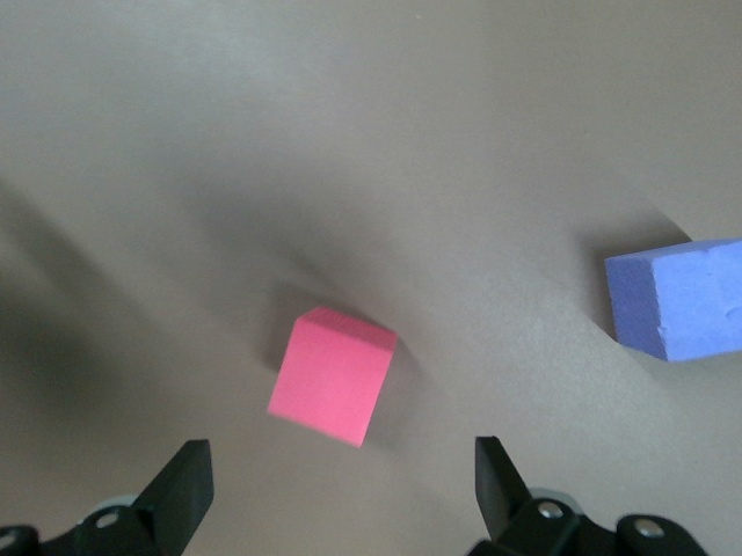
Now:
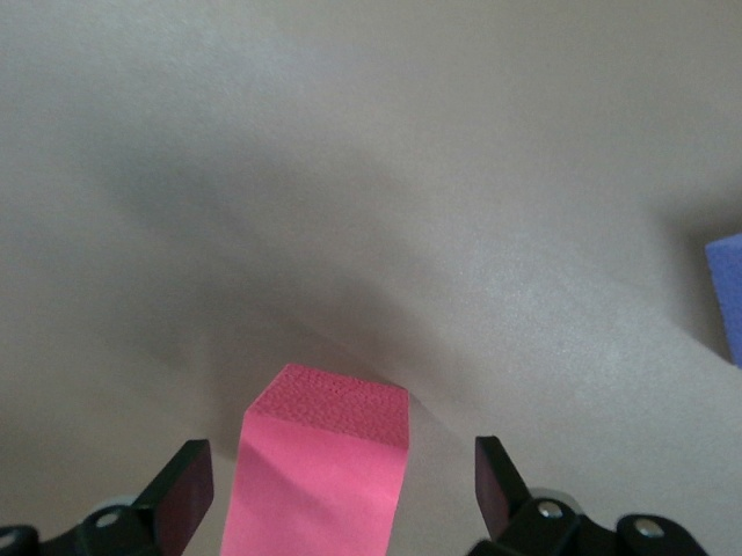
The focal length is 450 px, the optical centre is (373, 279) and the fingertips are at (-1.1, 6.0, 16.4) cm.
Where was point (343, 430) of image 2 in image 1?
[354, 337]
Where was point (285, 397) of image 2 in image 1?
[319, 319]
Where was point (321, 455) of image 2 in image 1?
[339, 350]
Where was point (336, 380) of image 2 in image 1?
[351, 319]
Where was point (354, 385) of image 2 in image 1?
[361, 323]
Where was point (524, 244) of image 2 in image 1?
[485, 245]
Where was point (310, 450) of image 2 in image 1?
[332, 346]
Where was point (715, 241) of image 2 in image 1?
[612, 257]
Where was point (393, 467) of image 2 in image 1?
[382, 360]
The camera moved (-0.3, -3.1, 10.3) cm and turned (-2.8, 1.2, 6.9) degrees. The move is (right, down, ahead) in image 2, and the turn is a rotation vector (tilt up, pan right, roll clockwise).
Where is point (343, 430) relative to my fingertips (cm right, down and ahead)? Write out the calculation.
In image 1: (354, 337)
Lens distortion: small
With the camera's turn undone = (354, 337) rotated by (2.8, -1.2, -6.9) degrees = (350, 317)
Disparity in y = 317 − 430 = -113 px
Pixels from centre = 317 − 279 = 38 px
Depth = (focal length × move down − pixels from centre × move ahead) / disparity = (450 × (-3.1) − 38 × 10.3) / (-113) = (-1395 − 391.4) / (-113) = -1786.4 / (-113) = 15.8 cm
Right of the camera = (x − centre x) × depth / focal length = (343 − 373) × 15.8 / 450 = -1.1 cm
Down from the camera = (y − centre y) × depth / focal length = (430 − 279) × 15.8 / 450 = 5.3 cm
From the fingertips = (right, down, depth) − fingertips = (-1.1, 5.3, 15.8) − (-1.1, 6.0, 16.4) = (0.0, -0.7, -0.6) cm
Between the fingers? yes
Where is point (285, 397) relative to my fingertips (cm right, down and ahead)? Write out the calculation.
In image 1: (319, 319)
Lens distortion: small
With the camera's turn undone = (319, 319) rotated by (2.8, -1.2, -6.9) degrees = (314, 304)
Disparity in y = 304 − 397 = -93 px
Pixels from centre = 304 − 279 = 25 px
Depth = (focal length × move down − pixels from centre × move ahead) / disparity = (450 × (-3.1) − 25 × 10.3) / (-93) = (-1395 − 257.5) / (-93) = -1652.5 / (-93) = 17.8 cm
Right of the camera = (x − centre x) × depth / focal length = (285 − 373) × 17.8 / 450 = -3.5 cm
Down from the camera = (y − centre y) × depth / focal length = (397 − 279) × 17.8 / 450 = 4.7 cm
From the fingertips = (right, down, depth) − fingertips = (-3.5, 4.7, 17.8) − (-1.1, 6.0, 16.4) = (-2.4, -1.3, 1.4) cm
Between the fingers? no
